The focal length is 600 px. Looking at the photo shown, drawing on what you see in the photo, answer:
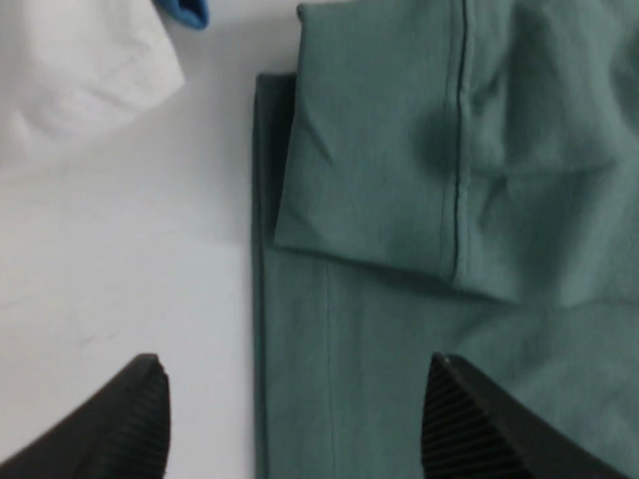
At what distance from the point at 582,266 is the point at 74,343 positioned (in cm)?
17.0

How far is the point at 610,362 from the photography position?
20.6cm

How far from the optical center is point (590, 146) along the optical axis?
0.200 metres

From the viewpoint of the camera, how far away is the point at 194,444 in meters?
0.194

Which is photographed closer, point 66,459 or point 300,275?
point 66,459

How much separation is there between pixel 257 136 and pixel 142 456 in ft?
0.437

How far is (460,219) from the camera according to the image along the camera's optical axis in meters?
0.195

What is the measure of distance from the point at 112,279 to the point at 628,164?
17.9 centimetres

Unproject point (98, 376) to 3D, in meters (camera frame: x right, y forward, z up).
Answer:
(-0.073, 0.195, -0.045)

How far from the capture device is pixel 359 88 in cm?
19.7

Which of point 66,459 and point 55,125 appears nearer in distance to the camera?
point 66,459

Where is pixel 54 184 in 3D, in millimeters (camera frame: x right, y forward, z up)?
(-91, 203, 19)

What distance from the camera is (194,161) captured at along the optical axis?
0.679ft

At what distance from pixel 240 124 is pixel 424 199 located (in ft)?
0.225

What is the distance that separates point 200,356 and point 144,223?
0.160 ft

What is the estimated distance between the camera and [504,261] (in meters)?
0.202

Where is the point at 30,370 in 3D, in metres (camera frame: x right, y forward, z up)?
(-0.095, 0.193, -0.043)

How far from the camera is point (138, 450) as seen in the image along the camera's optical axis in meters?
0.094

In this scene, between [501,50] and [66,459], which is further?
[501,50]

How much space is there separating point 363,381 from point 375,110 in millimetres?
89

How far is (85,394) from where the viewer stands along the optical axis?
7.63 inches
